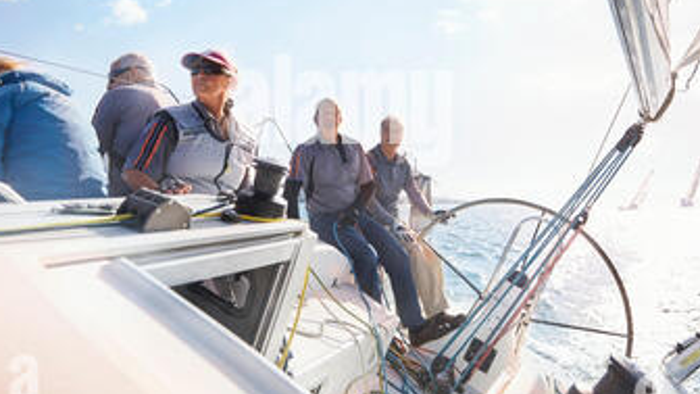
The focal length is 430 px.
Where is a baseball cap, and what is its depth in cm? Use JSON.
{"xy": [211, 59], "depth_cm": 195.8}
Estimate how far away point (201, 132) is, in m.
1.960
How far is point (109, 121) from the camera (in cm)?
226.1
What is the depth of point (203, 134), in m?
1.958
